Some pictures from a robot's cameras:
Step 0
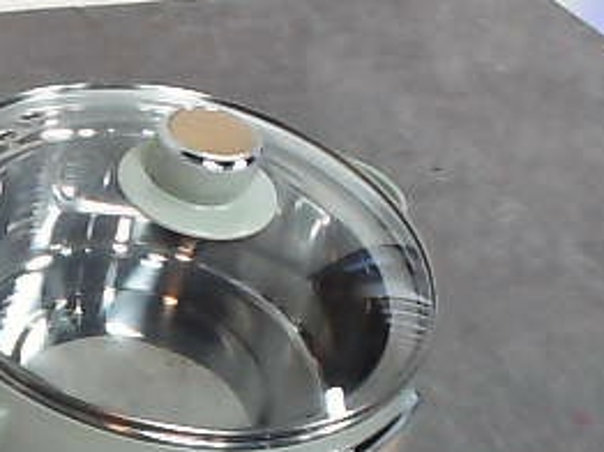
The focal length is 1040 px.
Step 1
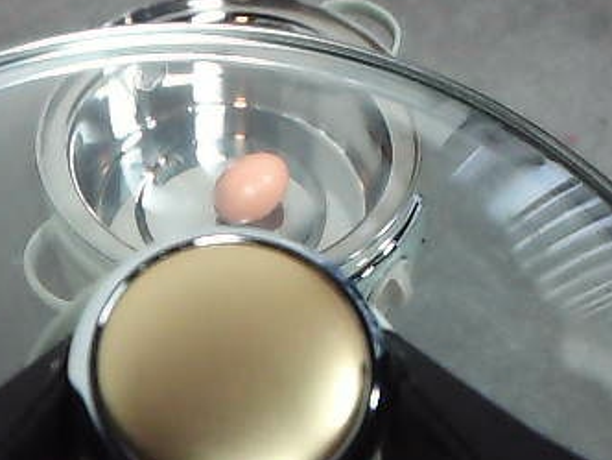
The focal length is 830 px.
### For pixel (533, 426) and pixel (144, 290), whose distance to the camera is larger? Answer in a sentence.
It would be pixel (533, 426).

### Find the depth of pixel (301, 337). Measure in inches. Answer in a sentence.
The depth is 4.3in.

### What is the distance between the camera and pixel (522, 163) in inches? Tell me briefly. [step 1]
Roughly 8.2in from the viewpoint.

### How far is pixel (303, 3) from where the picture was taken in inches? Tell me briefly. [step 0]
40.3in or so.

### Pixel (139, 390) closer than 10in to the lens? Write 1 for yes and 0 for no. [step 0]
0

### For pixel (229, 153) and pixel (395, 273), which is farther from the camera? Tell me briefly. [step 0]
Pixel (395, 273), by depth.

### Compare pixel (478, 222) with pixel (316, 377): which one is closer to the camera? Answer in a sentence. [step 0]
Pretty sure it's pixel (316, 377).

